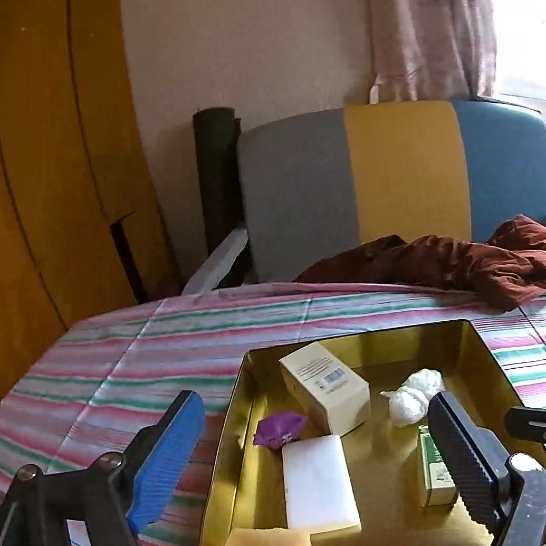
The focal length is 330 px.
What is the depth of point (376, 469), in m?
0.277
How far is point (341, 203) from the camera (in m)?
1.000
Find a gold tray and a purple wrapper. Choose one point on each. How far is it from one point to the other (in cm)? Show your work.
Gold tray: at (405, 545), depth ≈ 20.4 cm
Purple wrapper: at (279, 429), depth ≈ 29.2 cm
Offset in the image plane ≈ 13.4 cm
Depth offset = 29.2 − 20.4 = 8.8 cm
Straight-line distance = √(offset in the image plane² + depth offset²) = √(13.4² + 8.8²) = 16.0 cm
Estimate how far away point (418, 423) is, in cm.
31.3
